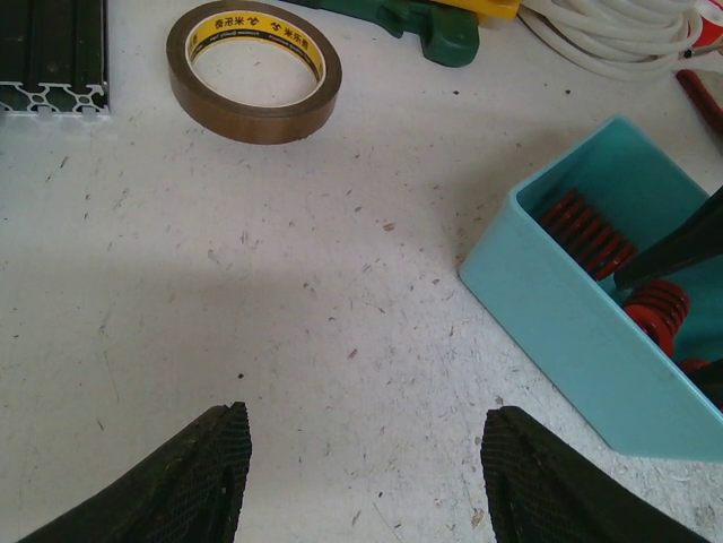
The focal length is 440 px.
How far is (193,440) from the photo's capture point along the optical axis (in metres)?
0.07

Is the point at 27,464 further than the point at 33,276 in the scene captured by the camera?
No

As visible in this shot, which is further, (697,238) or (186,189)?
(186,189)

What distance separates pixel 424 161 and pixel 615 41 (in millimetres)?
218

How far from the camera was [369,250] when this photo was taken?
24.0 cm

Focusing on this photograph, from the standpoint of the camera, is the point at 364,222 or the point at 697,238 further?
the point at 364,222

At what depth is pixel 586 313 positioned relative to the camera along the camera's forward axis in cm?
18.4

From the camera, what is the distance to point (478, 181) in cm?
28.4

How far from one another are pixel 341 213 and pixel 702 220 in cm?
16.5

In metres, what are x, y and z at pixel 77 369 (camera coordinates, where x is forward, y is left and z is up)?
(0.179, 0.120, -0.038)

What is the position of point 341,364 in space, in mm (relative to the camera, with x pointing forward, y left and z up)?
(208, 13, -41)

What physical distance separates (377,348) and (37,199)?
0.578 ft

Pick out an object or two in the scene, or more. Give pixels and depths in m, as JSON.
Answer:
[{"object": "counter", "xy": [282, 283], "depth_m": 0.219}]

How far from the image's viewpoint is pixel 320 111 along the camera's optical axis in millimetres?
252

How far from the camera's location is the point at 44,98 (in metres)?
0.22

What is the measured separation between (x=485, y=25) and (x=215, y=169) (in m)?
0.27

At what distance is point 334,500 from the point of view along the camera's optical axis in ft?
0.60

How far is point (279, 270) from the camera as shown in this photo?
221 millimetres
